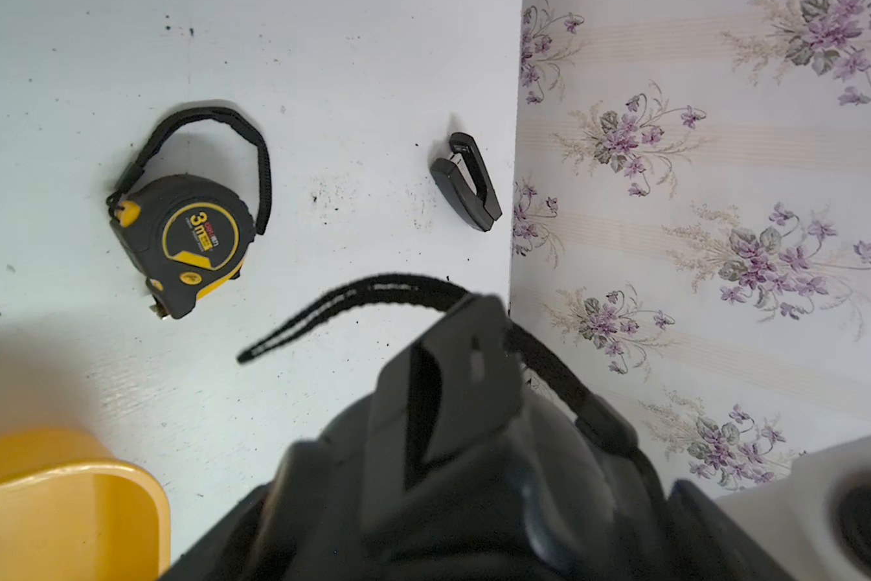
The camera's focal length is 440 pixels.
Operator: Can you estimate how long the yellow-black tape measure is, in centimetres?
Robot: 10.7cm
